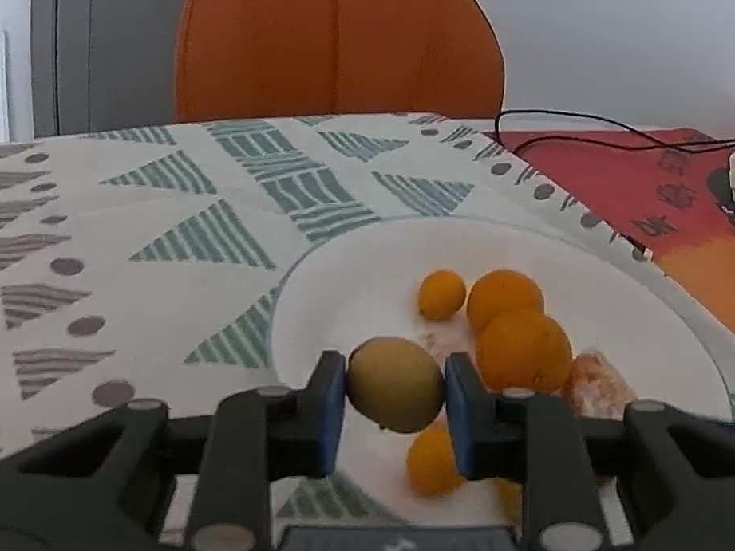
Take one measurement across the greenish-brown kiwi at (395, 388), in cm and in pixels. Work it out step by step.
True size ~ 2.3 cm
Edges: (395, 337), (395, 432)
Apparent size = 432 - 337 = 95 px
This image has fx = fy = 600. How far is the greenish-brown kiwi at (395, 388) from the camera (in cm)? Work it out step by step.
Depth = focal length * true size / apparent size = 600 * 2.3 / 95 = 14.5 cm
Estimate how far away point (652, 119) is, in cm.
91.6
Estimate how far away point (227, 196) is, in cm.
36.9
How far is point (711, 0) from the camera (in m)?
0.78
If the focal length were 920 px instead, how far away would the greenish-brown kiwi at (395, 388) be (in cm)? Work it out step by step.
Depth = focal length * true size / apparent size = 920 * 2.3 / 95 = 22.3 cm
